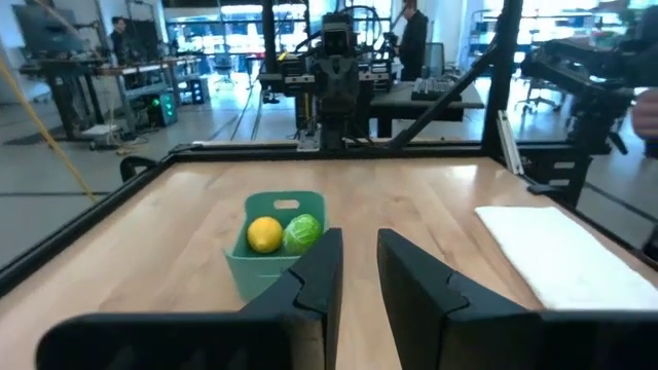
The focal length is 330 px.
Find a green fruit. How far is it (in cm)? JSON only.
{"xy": [302, 232], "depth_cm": 37.9}
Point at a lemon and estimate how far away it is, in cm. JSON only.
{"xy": [265, 230], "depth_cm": 38.8}
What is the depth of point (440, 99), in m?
0.73
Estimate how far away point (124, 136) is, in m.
3.88
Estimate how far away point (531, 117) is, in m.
4.09
